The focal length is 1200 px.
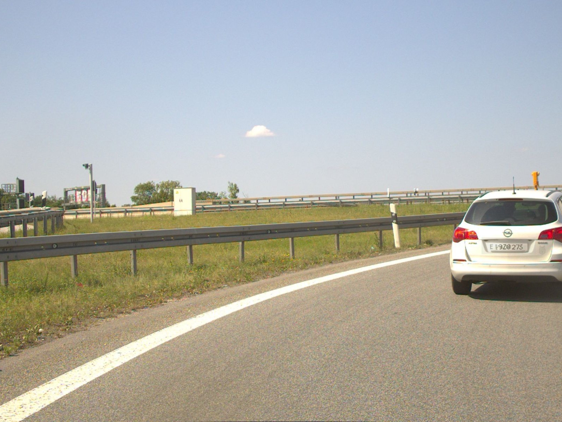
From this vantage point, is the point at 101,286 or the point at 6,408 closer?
the point at 6,408

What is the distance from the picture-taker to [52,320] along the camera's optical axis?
534 inches

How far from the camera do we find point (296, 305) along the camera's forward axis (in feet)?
51.6

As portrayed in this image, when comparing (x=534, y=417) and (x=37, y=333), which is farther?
(x=37, y=333)

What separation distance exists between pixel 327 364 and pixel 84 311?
16.1 feet

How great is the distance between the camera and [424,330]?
13.3 metres

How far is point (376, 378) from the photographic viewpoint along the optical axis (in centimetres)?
993

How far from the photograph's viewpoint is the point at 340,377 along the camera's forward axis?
10131mm

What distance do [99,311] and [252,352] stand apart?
12.9 feet

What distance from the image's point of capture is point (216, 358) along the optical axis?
11046mm

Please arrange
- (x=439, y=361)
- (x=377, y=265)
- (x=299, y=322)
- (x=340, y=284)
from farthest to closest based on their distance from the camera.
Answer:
(x=377, y=265) > (x=340, y=284) > (x=299, y=322) > (x=439, y=361)

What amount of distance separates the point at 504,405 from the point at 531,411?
32 cm

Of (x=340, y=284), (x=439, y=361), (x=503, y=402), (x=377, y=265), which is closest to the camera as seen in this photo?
(x=503, y=402)

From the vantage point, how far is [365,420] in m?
8.17

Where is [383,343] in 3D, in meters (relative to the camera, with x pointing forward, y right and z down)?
(12.23, 1.04, 1.33)

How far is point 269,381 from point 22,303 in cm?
555

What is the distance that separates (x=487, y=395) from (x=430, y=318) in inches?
202

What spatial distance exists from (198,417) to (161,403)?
1.89ft

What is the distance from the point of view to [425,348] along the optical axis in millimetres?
11926

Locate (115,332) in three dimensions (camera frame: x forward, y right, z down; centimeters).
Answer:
(1277, -176, 128)

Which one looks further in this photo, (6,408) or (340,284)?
(340,284)

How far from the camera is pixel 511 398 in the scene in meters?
9.23

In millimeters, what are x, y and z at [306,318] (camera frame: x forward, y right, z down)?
(14452, 310, 1275)
